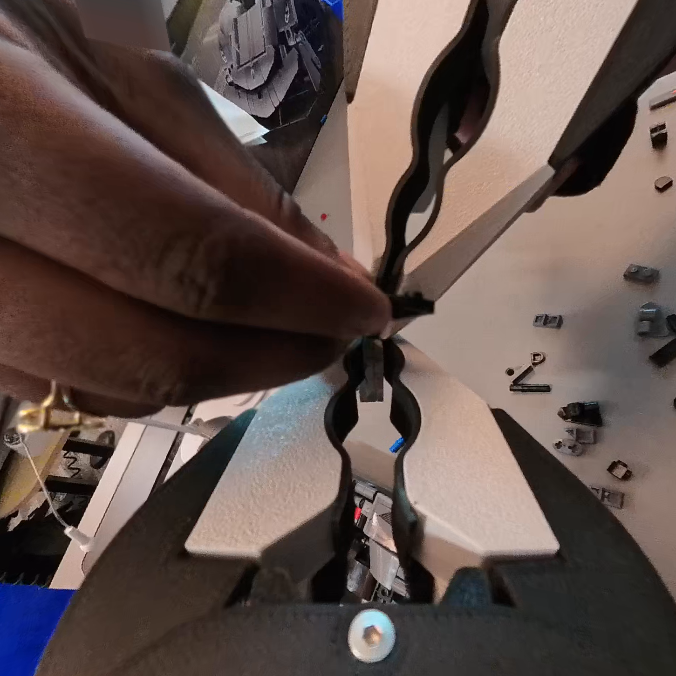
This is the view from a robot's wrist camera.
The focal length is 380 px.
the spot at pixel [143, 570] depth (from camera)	6.0 cm
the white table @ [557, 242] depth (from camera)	26.2 cm
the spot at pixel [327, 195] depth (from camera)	50.2 cm
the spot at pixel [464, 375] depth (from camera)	26.4 cm
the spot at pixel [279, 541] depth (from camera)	6.2 cm
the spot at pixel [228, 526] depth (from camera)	6.6 cm
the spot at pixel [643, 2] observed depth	8.4 cm
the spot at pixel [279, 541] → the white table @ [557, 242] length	28.0 cm
